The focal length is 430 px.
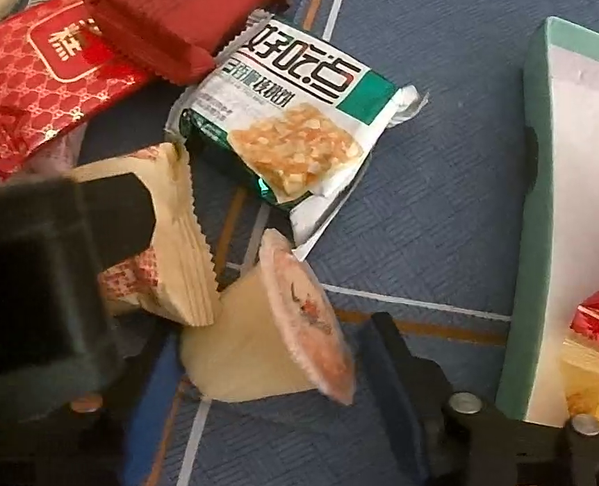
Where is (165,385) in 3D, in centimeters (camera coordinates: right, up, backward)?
(-3.2, -3.5, -9.5)

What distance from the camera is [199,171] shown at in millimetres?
144

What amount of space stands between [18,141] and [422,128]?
0.14 meters

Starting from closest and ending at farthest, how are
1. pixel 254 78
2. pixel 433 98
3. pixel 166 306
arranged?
pixel 166 306, pixel 254 78, pixel 433 98

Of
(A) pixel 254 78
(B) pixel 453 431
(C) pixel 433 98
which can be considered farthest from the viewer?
(C) pixel 433 98

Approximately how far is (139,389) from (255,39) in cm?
11.3

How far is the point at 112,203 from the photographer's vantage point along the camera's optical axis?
0.273 ft

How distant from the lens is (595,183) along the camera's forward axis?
5.34 inches

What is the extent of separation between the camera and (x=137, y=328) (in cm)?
12.6

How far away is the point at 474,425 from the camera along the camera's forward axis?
2.85 inches

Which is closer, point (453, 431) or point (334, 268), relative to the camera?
point (453, 431)

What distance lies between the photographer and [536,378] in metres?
0.09

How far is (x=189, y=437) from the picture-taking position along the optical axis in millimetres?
118

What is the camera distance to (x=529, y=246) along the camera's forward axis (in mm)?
122

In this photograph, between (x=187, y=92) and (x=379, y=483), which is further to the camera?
(x=187, y=92)

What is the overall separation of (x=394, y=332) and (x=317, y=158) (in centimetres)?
5.1

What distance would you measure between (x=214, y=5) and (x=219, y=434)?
137 mm

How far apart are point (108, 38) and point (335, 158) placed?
0.09 m

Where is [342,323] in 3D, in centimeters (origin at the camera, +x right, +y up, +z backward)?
(1.3, -2.4, -12.7)

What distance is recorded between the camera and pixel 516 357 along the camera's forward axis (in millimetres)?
111

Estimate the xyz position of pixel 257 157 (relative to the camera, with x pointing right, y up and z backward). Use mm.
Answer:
(-12, 24, -118)

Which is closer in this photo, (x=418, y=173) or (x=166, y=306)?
(x=166, y=306)

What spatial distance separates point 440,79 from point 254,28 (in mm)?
74
